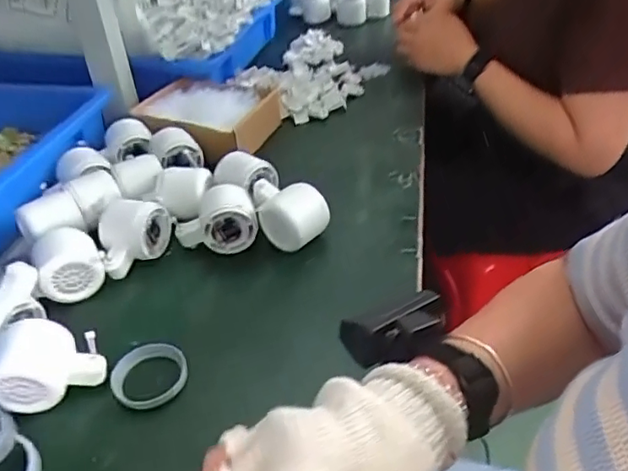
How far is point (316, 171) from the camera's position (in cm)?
75.5

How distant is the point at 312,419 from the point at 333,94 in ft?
2.44

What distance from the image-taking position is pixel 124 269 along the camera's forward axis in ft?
1.85

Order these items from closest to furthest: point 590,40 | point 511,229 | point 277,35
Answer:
point 590,40, point 511,229, point 277,35

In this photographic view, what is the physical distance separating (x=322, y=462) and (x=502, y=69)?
2.686ft

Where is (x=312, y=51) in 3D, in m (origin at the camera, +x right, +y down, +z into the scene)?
(-0.003, -0.400, 1.213)

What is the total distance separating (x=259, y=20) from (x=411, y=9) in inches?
14.75

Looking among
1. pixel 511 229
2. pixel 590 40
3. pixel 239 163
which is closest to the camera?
pixel 239 163

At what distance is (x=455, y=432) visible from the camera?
30.1cm

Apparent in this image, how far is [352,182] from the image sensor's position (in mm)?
737

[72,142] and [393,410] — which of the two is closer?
[393,410]

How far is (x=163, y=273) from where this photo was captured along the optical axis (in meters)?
0.58

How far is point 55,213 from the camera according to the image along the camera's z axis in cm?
58.2

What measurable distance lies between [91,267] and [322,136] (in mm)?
436

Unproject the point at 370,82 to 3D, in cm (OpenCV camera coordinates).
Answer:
(10.5, -28.2, 102.4)

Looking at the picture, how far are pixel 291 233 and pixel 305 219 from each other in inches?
0.86

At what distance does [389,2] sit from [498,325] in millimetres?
1328

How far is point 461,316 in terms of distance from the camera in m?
1.20

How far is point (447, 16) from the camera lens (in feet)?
3.66

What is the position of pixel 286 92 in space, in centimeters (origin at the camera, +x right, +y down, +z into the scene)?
(-4.6, -24.0, 93.7)

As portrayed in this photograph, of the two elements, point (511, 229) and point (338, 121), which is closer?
point (338, 121)

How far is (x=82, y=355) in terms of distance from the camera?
0.45 m
